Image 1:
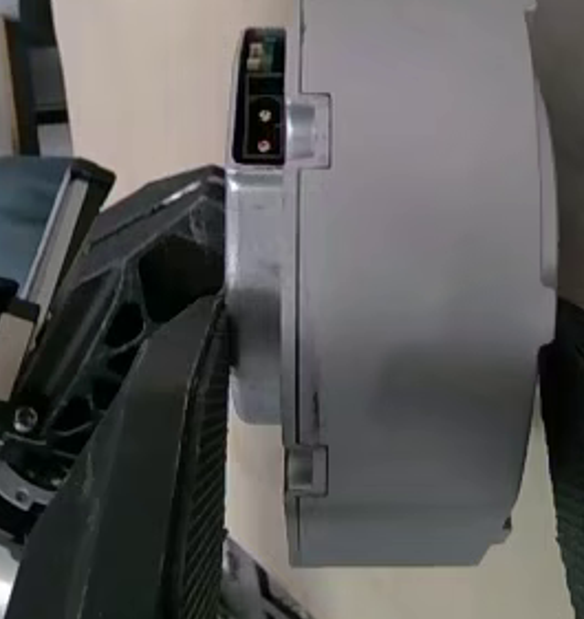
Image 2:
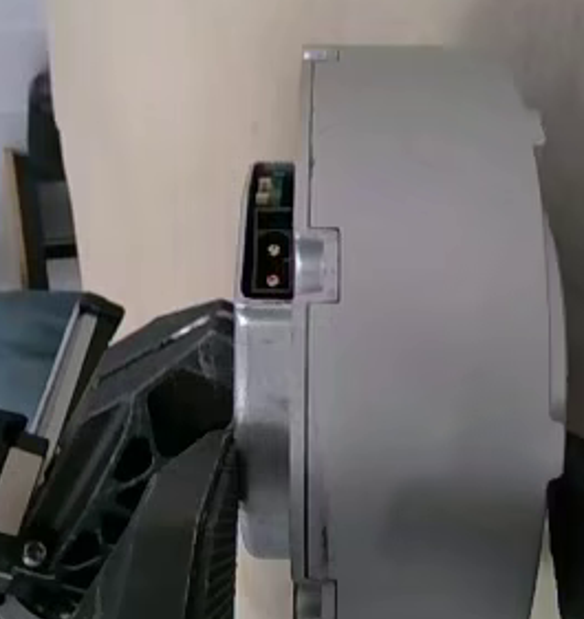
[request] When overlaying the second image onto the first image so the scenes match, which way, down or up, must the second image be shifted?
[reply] Up
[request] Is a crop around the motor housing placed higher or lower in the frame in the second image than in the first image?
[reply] Lower
